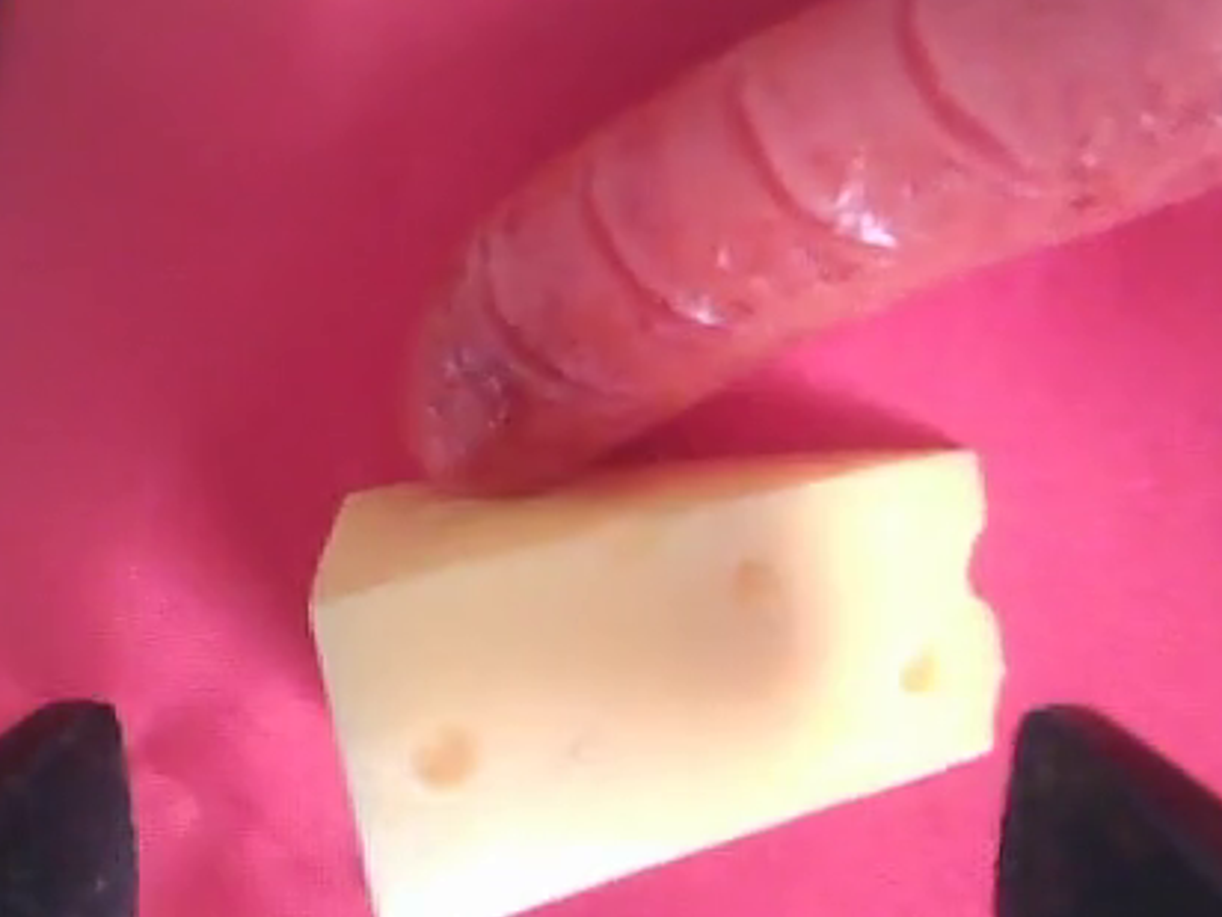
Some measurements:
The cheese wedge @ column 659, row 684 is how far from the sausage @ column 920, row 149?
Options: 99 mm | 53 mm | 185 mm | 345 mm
53 mm

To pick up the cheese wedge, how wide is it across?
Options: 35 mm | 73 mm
35 mm

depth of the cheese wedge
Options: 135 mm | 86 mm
135 mm

